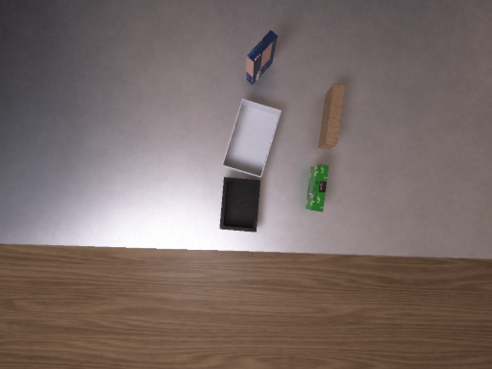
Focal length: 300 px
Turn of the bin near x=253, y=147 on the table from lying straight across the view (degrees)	73
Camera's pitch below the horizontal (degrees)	88
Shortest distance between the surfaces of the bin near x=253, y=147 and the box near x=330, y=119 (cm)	8.1
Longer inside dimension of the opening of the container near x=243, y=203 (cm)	8.1
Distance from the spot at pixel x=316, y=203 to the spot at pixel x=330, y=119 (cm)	14.6
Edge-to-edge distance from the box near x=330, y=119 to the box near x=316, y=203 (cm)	3.8
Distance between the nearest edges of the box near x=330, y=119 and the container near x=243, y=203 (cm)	12.7
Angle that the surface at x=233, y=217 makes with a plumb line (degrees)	90
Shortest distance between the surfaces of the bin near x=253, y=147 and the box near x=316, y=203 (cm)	8.5
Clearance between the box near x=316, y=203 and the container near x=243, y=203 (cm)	9.0
